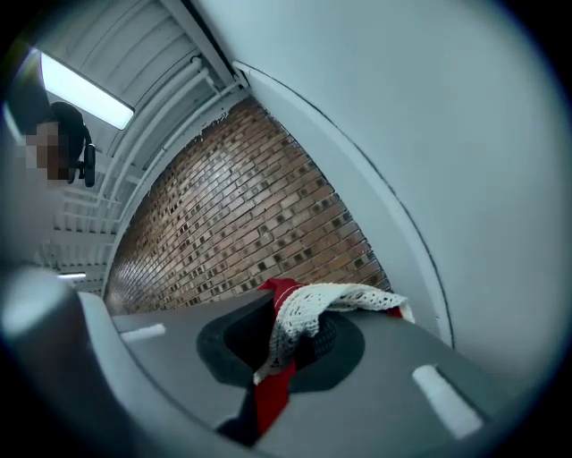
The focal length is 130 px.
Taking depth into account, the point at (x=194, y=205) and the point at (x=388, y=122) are 117 cm apart.
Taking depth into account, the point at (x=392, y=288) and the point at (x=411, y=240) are 52 cm apart.
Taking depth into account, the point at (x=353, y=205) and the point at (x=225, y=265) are 82 cm apart.
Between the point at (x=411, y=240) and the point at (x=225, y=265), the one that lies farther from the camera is the point at (x=225, y=265).
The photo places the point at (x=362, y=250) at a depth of 65 cm.
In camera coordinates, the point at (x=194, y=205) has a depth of 92 cm.
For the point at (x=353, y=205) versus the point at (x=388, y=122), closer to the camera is the point at (x=388, y=122).
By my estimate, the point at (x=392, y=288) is 58 cm from the camera.
